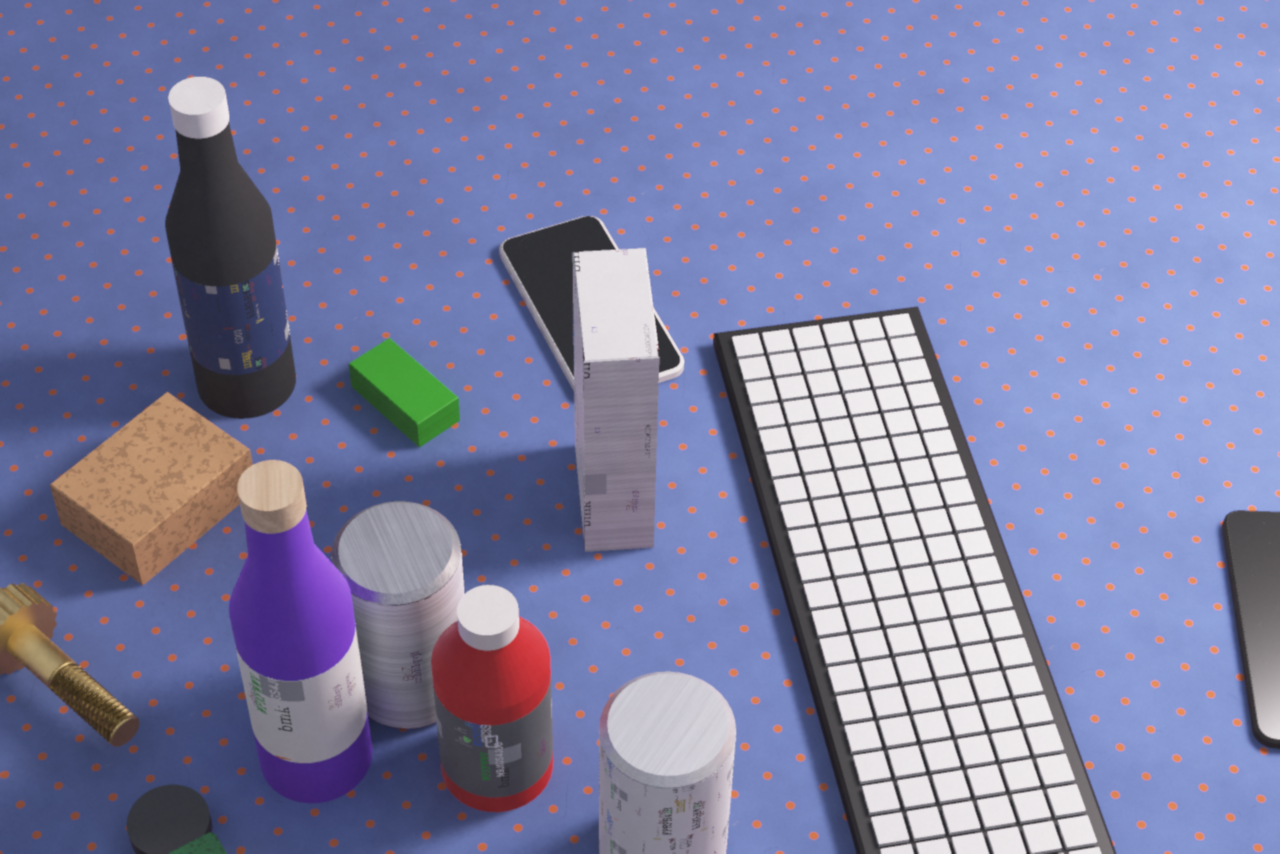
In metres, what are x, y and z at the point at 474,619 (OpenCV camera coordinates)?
(-0.081, 0.094, 1.143)

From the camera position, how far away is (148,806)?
122.2cm

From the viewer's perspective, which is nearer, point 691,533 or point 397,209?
point 691,533

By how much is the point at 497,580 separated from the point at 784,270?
11.85 inches

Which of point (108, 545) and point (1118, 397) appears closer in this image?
point (108, 545)

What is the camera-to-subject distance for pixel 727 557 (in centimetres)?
134.6

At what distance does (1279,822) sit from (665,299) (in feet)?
1.618

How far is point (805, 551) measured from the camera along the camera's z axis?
132.8 cm

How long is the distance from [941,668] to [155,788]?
425 mm

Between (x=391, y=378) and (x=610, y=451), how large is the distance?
185 millimetres

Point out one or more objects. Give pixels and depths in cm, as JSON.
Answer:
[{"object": "bottle", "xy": [226, 263], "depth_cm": 130.7}, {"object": "bolt", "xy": [54, 665], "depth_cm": 125.1}]

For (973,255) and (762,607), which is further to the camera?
(973,255)

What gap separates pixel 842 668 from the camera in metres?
1.277

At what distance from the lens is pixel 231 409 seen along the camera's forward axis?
4.598ft

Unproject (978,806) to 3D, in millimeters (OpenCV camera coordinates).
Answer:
(177, 198, 1224)

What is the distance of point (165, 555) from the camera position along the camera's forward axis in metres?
1.329

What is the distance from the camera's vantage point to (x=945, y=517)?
1.345 meters

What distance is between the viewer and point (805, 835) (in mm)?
1229
